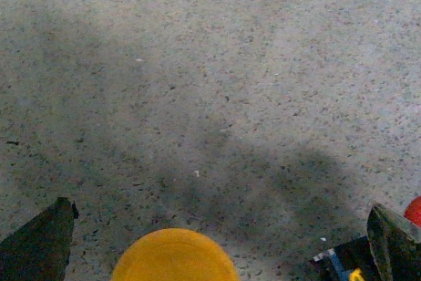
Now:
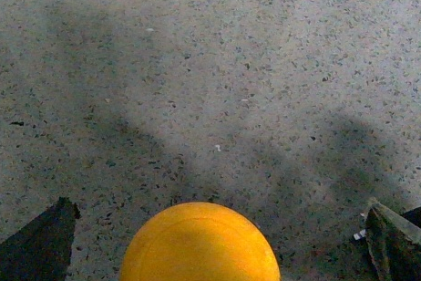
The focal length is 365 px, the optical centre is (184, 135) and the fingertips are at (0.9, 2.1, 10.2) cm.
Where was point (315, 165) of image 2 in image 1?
[283, 192]
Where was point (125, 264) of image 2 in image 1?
[113, 280]
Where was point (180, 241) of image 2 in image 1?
[161, 262]
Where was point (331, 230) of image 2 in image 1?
[294, 252]
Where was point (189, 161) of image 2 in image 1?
[170, 185]
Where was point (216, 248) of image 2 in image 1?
[191, 269]
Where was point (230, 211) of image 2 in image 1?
[203, 236]
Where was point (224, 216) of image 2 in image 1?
[198, 241]
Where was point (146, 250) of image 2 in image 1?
[131, 269]
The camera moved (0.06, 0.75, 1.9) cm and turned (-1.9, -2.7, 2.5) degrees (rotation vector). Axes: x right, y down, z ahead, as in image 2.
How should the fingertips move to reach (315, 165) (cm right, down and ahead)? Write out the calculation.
Same point in image 1: (283, 192)
Lens distortion: small
Without the rotation = (283, 192) rotated by (1.9, 2.7, -2.5) degrees = (303, 176)
Disparity in x = 303 - 315 = -12 px
Pixels from centre = 303 - 184 = 119 px
Depth = (focal length * move right - pixels from centre * move ahead) / disparity = (365 * 0.06 - 119 * 1.9) / (-12) = (21.9 - 226.1) / (-12) = -204.2 / (-12) = 17.0 cm
Right of the camera = (x - centre x) * depth / focal length = (315 - 184) * 17.0 / 365 = 6.1 cm
Down from the camera = (y - centre y) * depth / focal length = (165 - 135) * 17.0 / 365 = 1.4 cm
From the fingertips = (right, down, depth) - fingertips = (6.1, 1.4, 17.0) - (0.9, 2.1, 10.2) = (5.2, -0.7, 6.8) cm
Would the fingertips close on that exact spot? no
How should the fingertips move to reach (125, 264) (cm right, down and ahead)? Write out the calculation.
Same point in image 1: (113, 280)
Lens distortion: small
Without the rotation = (113, 280) rotated by (1.9, 2.7, -2.5) degrees = (137, 268)
Disparity in x = 137 - 125 = 12 px
Pixels from centre = 137 - 184 = -47 px
Depth = (focal length * move right - pixels from centre * move ahead) / disparity = (365 * 0.06 - (-47) * 1.9) / 12 = (21.9 - (-89.3)) / 12 = 111.2 / 12 = 9.3 cm
Right of the camera = (x - centre x) * depth / focal length = (125 - 184) * 9.3 / 365 = -1.5 cm
Down from the camera = (y - centre y) * depth / focal length = (264 - 135) * 9.3 / 365 = 3.3 cm
From the fingertips = (right, down, depth) - fingertips = (-1.5, 3.3, 9.3) - (0.9, 2.1, 10.2) = (-2.4, 1.2, -0.9) cm
Would the fingertips close on that exact spot? maybe
